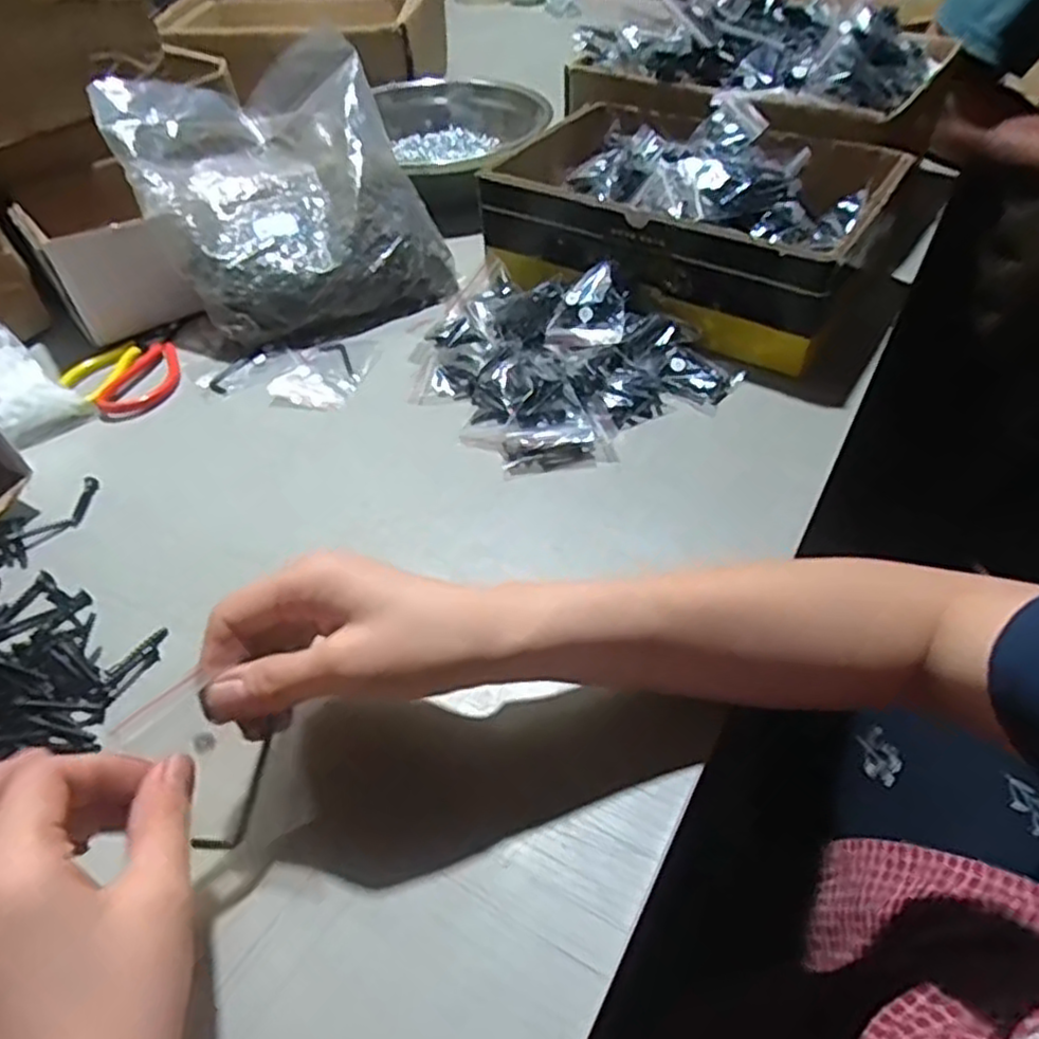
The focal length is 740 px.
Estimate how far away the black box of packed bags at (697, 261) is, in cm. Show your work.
Edge pixels: (478, 179), (876, 245)
True size ≈ 34.8 cm
Size in the image = sqrt((876 - 478)^2 + (245 - 179)^2) = 403 px
Depth = focal length * true size / size in the image = 740 * 34.8 / 403 = 63.9 cm
